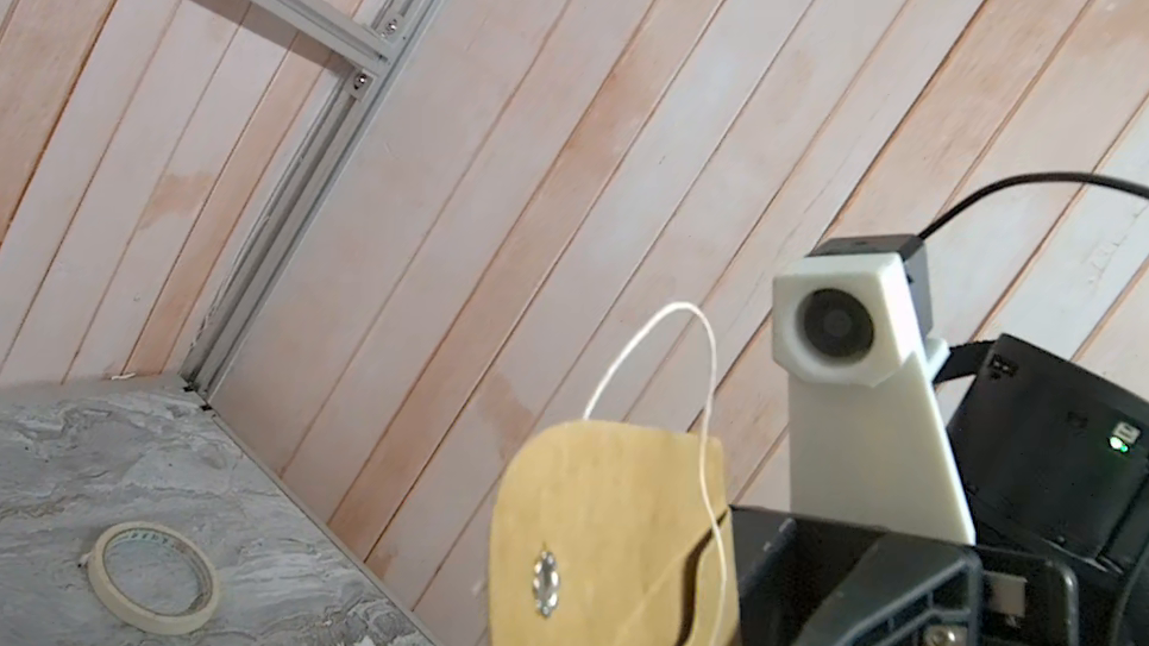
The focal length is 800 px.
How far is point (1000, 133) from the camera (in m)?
0.652
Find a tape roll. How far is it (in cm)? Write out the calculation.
Position in the image: (124, 607)
Endpoints: (97, 538), (209, 619)
Size in the image = sqrt((209 - 97)^2 + (619 - 538)^2) = 138 px
Physical size ≈ 9.4 cm
Distance = focal length * physical size / size in the image = 800 * 9.4 / 138 = 54.5 cm
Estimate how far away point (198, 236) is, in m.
0.764
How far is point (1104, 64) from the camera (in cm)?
62.9
